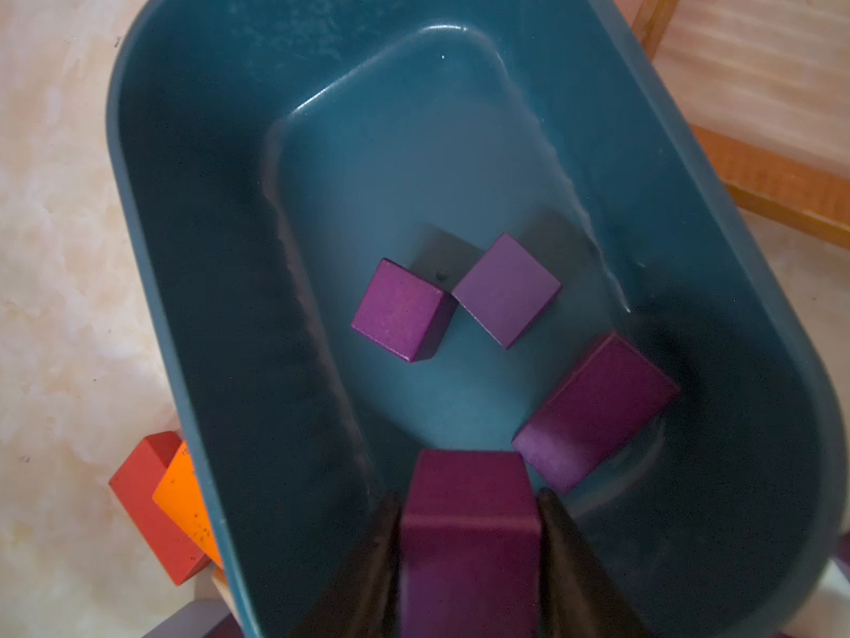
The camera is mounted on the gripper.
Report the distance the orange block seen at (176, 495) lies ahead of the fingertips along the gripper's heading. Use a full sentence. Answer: The approach-axis offset between the TCP and the orange block seen at (176, 495) is 4 cm.
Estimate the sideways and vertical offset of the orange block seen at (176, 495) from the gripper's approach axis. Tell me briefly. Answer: You'd move 12 cm left and 4 cm down.
